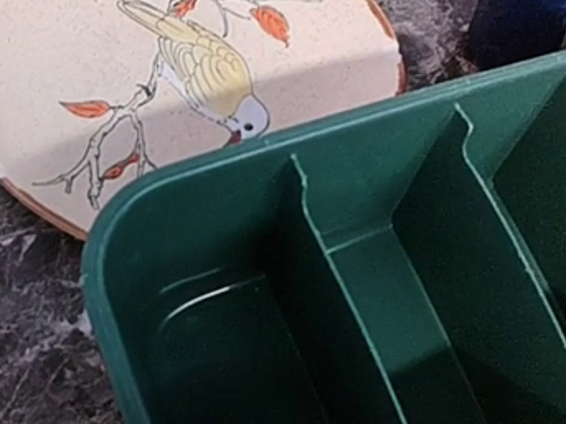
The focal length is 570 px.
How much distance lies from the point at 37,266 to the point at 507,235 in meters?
0.172

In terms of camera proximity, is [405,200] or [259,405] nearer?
[259,405]

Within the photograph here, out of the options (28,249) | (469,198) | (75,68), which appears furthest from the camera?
(75,68)

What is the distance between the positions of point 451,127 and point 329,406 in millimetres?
103

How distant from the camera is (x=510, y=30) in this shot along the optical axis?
256 mm

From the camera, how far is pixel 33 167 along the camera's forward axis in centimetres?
20.8

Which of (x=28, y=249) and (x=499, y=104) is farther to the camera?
(x=28, y=249)

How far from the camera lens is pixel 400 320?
0.221 meters

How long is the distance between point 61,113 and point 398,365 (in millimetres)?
174

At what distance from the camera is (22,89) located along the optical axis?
228 mm

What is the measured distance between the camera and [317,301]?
170 millimetres

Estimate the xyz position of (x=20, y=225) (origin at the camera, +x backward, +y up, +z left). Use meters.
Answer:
(-0.215, -0.005, 0.107)

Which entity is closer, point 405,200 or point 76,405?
point 76,405

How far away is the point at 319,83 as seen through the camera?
253 mm

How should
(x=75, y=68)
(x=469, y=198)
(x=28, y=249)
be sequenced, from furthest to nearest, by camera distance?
(x=75, y=68), (x=28, y=249), (x=469, y=198)

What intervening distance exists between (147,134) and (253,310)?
0.085 m

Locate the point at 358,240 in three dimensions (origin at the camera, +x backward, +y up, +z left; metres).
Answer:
(-0.231, -0.011, -0.031)

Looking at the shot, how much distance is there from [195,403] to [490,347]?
0.108 metres

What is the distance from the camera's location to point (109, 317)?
0.123 metres

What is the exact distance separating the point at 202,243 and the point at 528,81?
126 millimetres

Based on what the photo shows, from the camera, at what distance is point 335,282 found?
0.499 feet

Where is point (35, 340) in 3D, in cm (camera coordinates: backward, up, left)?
(-19.6, -4.9, 9.2)

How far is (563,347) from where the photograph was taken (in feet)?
0.509
